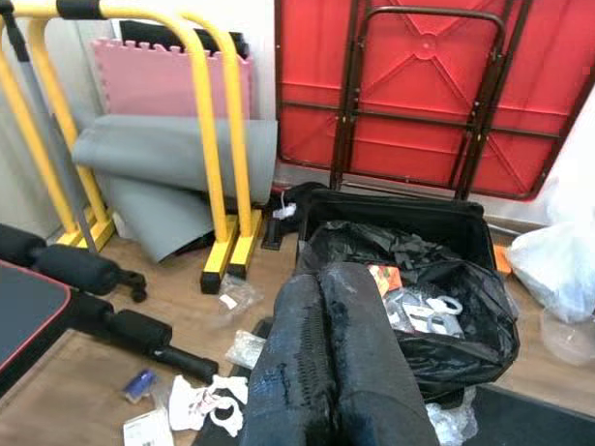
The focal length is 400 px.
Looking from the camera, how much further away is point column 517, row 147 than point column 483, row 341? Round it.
around 30 centimeters
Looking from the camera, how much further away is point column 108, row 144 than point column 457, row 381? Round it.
around 28 centimeters
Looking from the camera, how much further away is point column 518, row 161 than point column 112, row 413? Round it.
around 28 centimeters
